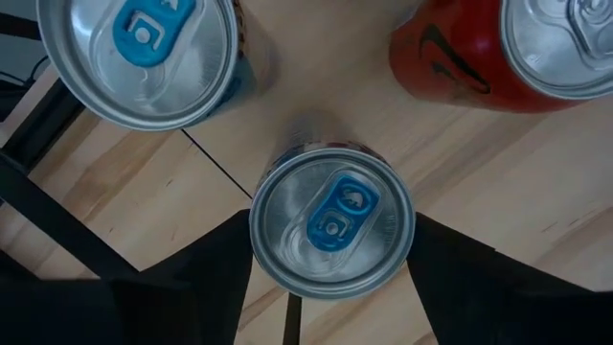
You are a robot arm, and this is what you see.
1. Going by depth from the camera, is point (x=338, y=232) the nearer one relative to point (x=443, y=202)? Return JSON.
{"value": true}
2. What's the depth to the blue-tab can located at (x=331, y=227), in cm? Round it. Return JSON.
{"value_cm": 10}
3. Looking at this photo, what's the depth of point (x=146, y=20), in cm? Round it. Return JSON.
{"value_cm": 8}
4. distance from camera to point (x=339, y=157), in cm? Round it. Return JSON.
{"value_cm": 9}
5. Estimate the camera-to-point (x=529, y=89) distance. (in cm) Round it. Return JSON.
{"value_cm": 9}
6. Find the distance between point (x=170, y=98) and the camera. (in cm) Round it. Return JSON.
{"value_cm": 9}
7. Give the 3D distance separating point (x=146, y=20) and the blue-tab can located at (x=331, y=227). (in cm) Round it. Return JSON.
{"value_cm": 8}
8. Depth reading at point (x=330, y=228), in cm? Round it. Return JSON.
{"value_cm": 10}
